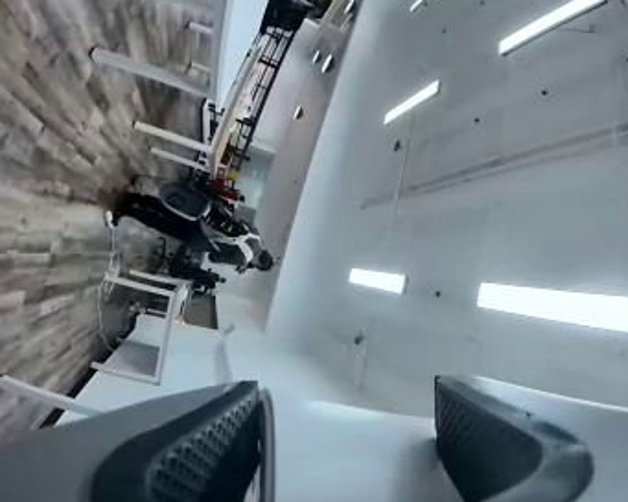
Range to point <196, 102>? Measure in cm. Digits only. 353.8
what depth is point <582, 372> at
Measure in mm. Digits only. 1310
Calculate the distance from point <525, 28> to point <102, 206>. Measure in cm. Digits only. 388.1
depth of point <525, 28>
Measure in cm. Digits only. 169.2
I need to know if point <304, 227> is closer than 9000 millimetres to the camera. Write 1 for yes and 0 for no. 1
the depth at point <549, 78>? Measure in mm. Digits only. 2137
